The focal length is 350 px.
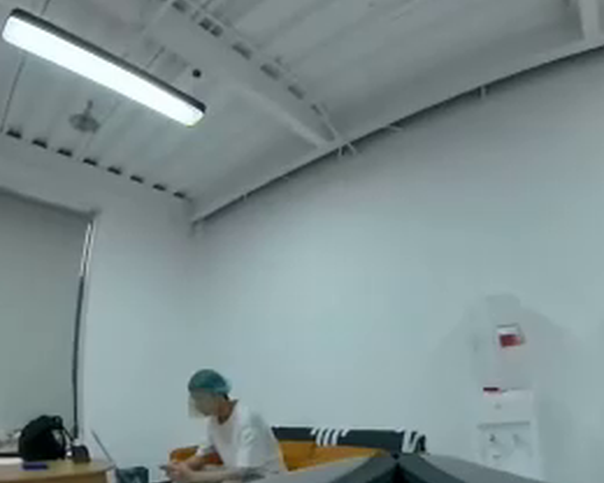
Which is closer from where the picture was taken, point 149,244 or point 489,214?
point 489,214

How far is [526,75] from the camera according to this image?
5.473 ft

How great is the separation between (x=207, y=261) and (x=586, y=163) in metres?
3.028

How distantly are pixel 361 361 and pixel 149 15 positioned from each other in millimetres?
2385

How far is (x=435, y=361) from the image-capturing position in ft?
5.789

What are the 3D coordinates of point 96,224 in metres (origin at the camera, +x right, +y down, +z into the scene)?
(-1.790, -0.173, 3.017)

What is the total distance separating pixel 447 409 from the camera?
5.469 feet

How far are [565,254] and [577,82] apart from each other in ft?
3.221

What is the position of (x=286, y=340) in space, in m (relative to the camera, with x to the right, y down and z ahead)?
(-0.124, 0.711, 2.519)

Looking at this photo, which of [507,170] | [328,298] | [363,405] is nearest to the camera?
[507,170]

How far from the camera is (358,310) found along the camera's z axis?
7.076ft

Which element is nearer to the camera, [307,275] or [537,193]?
[537,193]

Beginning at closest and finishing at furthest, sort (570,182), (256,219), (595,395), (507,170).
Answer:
(595,395) → (570,182) → (507,170) → (256,219)

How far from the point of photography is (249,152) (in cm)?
310.8

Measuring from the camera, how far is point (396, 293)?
200.1 cm

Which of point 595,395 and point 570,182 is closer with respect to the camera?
point 595,395

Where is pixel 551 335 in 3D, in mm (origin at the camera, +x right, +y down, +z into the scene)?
(1195, 449, 1376)

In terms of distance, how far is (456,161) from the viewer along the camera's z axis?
6.160 feet

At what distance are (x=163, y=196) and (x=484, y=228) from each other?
116.19 inches

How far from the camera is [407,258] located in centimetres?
198.6

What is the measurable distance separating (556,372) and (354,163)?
1.787m

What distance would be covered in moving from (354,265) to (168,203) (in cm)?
214.8

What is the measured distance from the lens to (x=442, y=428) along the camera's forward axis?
166.4cm
